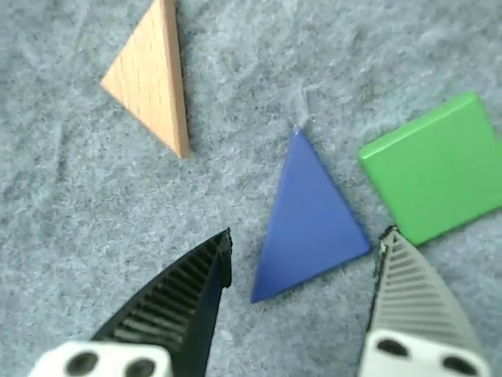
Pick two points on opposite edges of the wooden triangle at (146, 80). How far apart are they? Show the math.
Real size ≈ 2.4 cm
Endpoints: (101, 85), (181, 77)
Size in the image = √((181 - 101)² + (85 - 77)²) = 80 px
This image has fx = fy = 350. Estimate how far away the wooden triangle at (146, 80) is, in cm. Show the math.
Distance from the camera = focal length · real size / size in the image = 350 · 2.4 / 80 = 10.5 cm
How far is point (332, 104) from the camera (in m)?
0.108
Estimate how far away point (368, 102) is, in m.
0.106
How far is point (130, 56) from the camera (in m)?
0.104
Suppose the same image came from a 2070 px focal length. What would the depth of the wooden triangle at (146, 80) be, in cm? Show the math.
Distance from the camera = focal length · real size / size in the image = 2070 · 2.4 / 80 = 62.1 cm
